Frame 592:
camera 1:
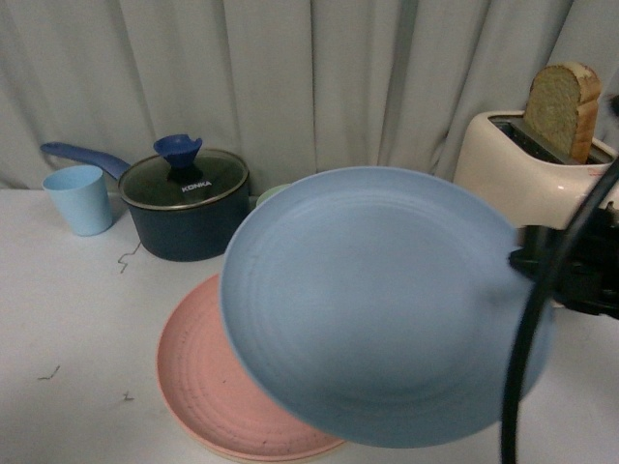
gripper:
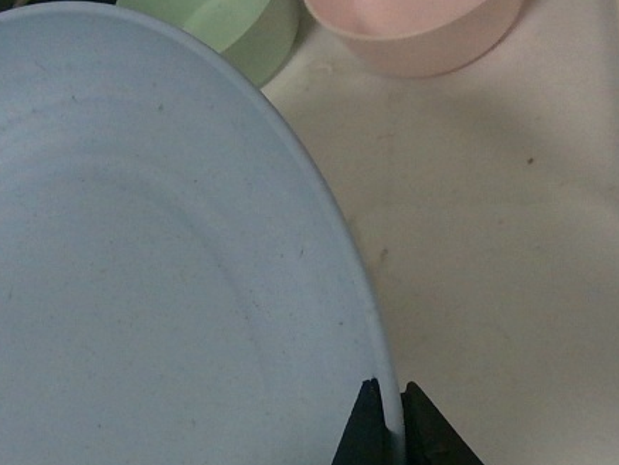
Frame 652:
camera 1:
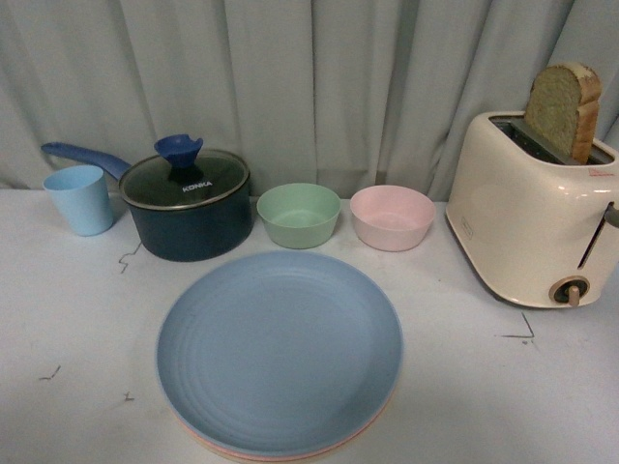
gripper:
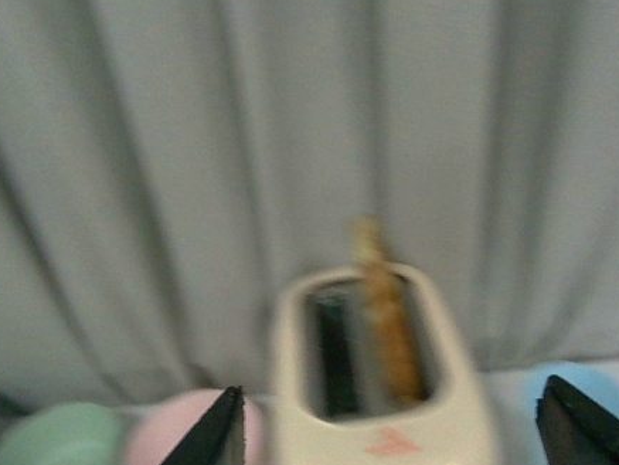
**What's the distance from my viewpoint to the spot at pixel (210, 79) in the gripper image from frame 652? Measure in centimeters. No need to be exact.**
37 cm.

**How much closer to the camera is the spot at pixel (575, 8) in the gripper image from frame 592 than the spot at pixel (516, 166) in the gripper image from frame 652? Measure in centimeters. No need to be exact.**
13 cm.

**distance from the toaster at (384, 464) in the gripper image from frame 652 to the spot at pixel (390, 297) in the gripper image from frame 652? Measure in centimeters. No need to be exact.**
15 cm.

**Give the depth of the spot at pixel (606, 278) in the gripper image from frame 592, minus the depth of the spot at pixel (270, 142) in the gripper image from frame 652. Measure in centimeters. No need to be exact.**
-17 cm.

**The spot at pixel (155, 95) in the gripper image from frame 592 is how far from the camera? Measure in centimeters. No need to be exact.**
14 cm.

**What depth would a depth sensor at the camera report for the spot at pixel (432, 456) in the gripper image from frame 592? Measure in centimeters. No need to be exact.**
8 cm.

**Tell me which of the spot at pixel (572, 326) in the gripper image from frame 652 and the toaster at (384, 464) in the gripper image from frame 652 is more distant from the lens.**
The spot at pixel (572, 326) in the gripper image from frame 652.

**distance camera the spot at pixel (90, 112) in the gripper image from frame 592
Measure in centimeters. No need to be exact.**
16 cm.

